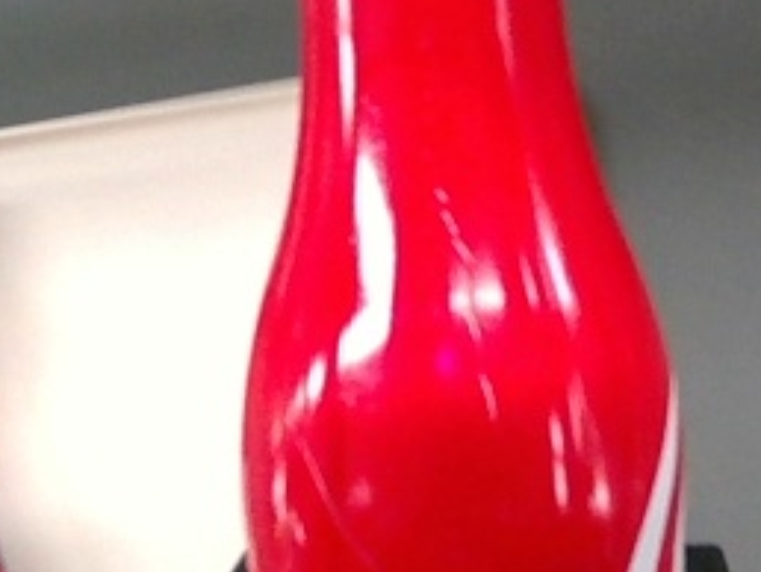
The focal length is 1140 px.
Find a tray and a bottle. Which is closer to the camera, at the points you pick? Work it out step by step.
Tray: pixel (116, 358), depth ~ 48.4 cm
Bottle: pixel (458, 358), depth ~ 10.9 cm
Compare the depths: 10.9 < 48.4
Closer to the camera: bottle
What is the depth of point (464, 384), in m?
0.109
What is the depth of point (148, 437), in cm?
48.0
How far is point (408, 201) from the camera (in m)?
0.109
